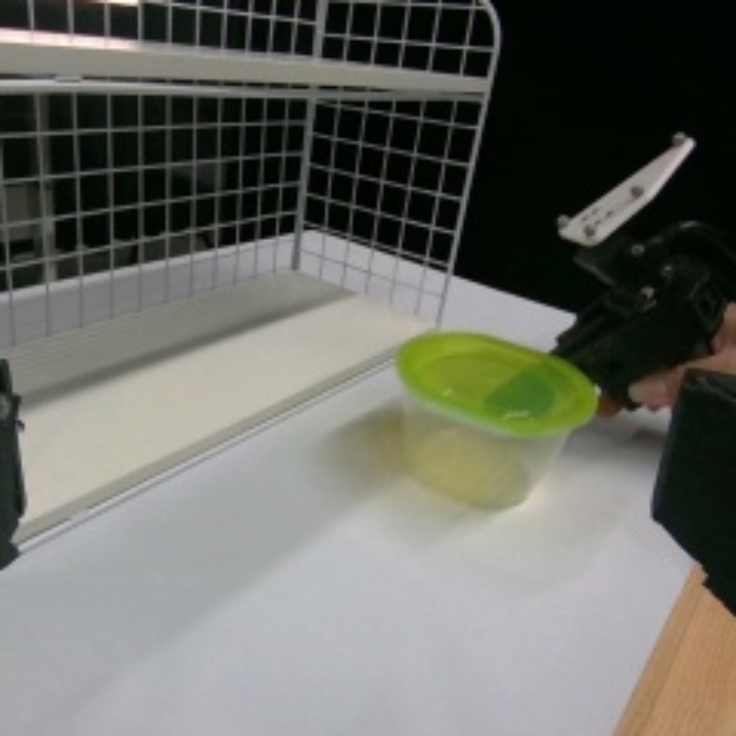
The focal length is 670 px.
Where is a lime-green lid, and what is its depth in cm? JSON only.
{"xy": [486, 378], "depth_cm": 40.7}
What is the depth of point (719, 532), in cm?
8.1
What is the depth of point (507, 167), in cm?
89.1
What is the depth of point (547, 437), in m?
0.327
